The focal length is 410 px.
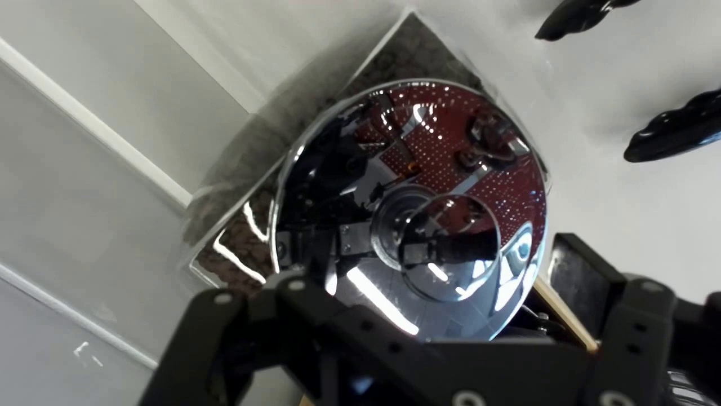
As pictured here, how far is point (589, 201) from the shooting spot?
0.33m

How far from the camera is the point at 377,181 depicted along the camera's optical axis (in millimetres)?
172

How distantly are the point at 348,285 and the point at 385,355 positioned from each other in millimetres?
92

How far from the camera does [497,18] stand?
25.5 cm

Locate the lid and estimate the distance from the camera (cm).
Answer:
[360,225], 17.2 cm

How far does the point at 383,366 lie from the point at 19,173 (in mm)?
271

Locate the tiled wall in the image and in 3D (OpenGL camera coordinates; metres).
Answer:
(74, 141), at (-0.189, 0.041, -0.271)

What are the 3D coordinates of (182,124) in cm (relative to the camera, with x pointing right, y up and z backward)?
(-13.8, 6.0, -31.4)

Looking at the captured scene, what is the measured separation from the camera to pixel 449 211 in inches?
6.68

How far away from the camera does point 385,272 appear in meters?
0.18

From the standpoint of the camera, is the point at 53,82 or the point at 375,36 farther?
the point at 53,82

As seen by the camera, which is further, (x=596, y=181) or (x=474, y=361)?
(x=596, y=181)

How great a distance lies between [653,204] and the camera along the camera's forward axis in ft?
1.02

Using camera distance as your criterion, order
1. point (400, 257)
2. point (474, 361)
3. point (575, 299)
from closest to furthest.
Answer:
point (474, 361) → point (575, 299) → point (400, 257)

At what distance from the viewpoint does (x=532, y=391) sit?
82 mm

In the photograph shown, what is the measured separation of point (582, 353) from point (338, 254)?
0.10 metres

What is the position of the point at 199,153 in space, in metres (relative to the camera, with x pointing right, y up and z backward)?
(-0.126, 0.039, -0.317)

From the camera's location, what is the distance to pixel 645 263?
13.86 inches

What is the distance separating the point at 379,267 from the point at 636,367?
0.352ft
